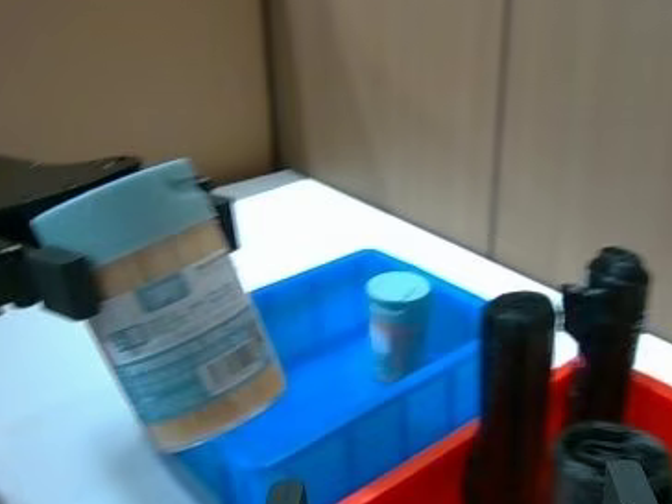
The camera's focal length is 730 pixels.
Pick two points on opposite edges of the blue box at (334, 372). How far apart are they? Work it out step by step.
Real span ≈ 24.3 cm
Edge pixels: (181, 468), (465, 292)
Apparent span = √((465 - 181)² + (468 - 292)²) = 334 px
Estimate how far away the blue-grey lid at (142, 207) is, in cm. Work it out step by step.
Real span ≈ 4.3 cm
Edge pixels: (54, 244), (196, 186)
Apparent span = √((196 - 54)² + (244 - 186)²) = 153 px
Depth = focal length · real span / apparent span = 730 · 4.3 / 153 = 20.5 cm
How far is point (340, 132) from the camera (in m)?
0.904
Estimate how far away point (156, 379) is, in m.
0.212
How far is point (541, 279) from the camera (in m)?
0.747
